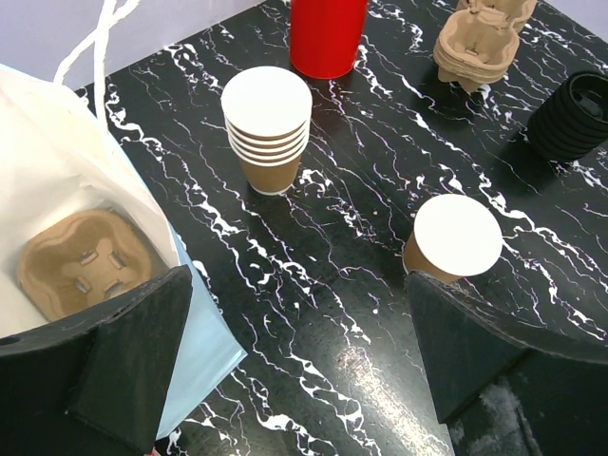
3D distance between the pulp cup carrier at (81, 261) and the white paper bag at (57, 181) (inches)	4.1
measured depth of the pulp cup carrier at (81, 261) (inches)	15.2
the spot at (99, 195) rearward offset from the white paper bag at (57, 181) (inches)	2.1
